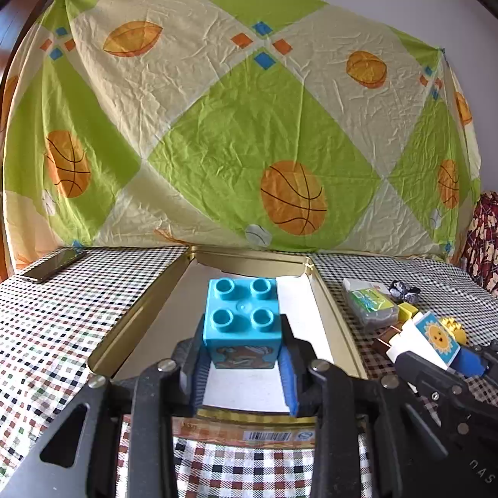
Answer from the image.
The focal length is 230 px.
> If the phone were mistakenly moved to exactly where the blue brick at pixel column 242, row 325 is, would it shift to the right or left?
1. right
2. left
1. right
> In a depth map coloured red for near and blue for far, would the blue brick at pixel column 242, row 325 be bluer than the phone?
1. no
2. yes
1. no
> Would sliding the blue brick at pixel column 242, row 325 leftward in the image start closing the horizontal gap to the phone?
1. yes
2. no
1. yes
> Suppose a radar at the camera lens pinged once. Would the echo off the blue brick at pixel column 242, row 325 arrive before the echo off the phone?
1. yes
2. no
1. yes
